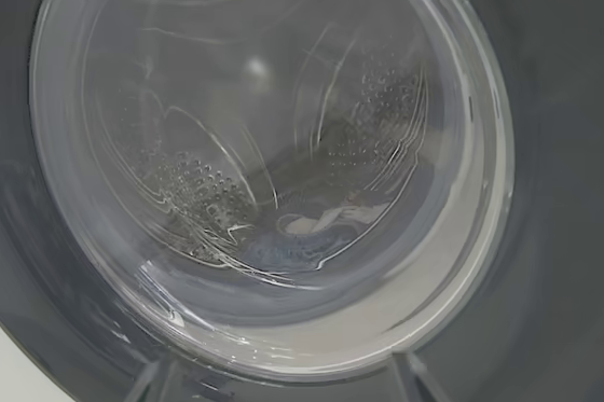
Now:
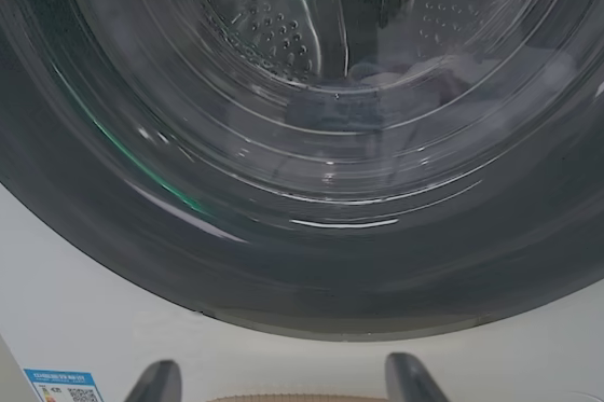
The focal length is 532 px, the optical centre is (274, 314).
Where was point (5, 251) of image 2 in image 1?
[24, 392]
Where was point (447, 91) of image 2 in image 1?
[346, 227]
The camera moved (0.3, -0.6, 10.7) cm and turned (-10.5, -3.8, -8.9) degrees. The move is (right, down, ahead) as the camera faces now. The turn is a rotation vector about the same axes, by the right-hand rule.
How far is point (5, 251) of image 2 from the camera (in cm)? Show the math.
Same point in image 1: (24, 392)
Lens distortion: small
With the camera's turn undone = (24, 392) rotated by (10.5, 3.8, 8.9) degrees = (65, 258)
Disparity in x = 65 - 5 = 60 px
Pixels from centre = 65 - 274 = -209 px
Depth = (focal length · move right - pixels from centre · move ahead) / disparity = (532 · 0.3 - (-209) · 10.7) / 60 = (159.6 - (-2236.3)) / 60 = 2395.9 / 60 = 39.9 cm
